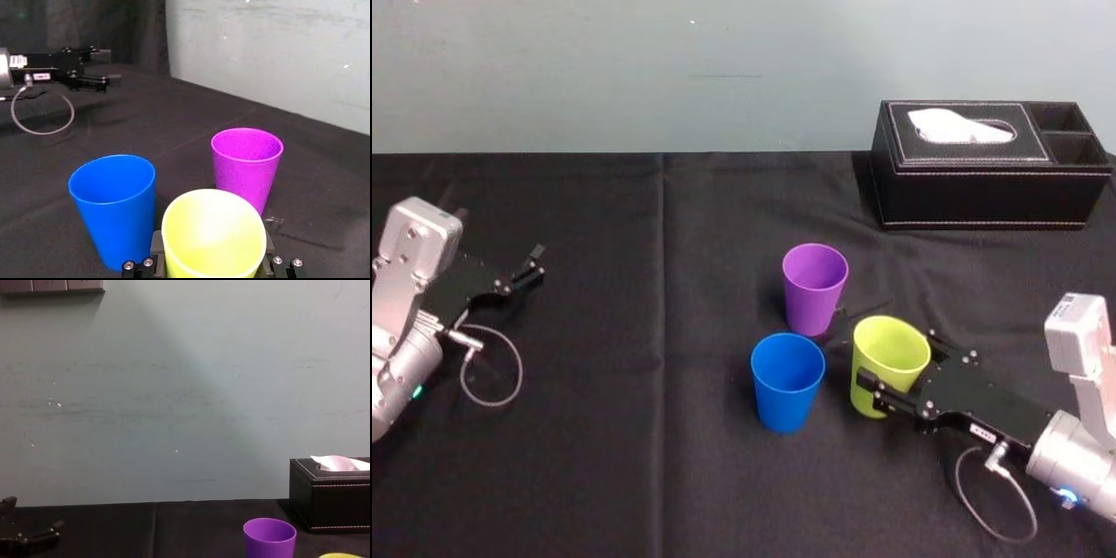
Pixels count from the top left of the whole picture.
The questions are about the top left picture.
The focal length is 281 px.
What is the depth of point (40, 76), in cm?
39.9
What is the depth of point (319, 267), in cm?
23.2
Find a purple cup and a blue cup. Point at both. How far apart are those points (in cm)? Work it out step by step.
Purple cup: at (246, 164), depth ~ 22.6 cm
Blue cup: at (113, 207), depth ~ 18.1 cm
Difference in the image plane ~ 9.8 cm
Depth difference = 22.6 - 18.1 = 4.5 cm
Total distance = sqrt(difference in the image plane**2 + depth difference**2) = sqrt(9.8**2 + 4.5**2) = 10.8 cm
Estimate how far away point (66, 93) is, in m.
0.644
